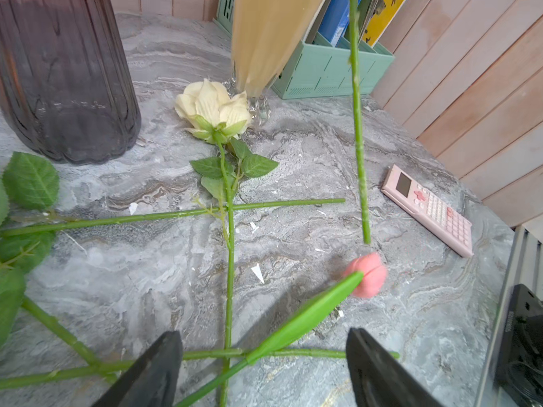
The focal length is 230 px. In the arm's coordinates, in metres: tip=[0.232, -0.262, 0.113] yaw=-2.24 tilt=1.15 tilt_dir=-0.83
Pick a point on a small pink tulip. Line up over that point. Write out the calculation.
Small pink tulip: at (368, 275)
Where the gripper would land: (219, 362)
Error right in the picture ≈ 0.130 m
Error up in the picture ≈ 0.067 m
Picture right, in the arm's axes = (cos(yaw), sin(yaw)) = (cos(-2.24), sin(-2.24)) = (-0.620, -0.784)
Picture up, in the arm's axes = (-sin(yaw), cos(yaw)) = (0.784, -0.620)
Move = error right × picture right + error up × picture up = 0.130 × (-0.620, -0.784) + 0.067 × (0.784, -0.620) = (-0.028, -0.143) m
New position = tip + move = (0.232, -0.262) + (-0.028, -0.143) = (0.204, -0.405) m
Distance to move = √((-0.028)² + (-0.143)²) = 0.146 m
Lined up before the move (within 0.02 m)? 0.146 ≥ 0.02, so no
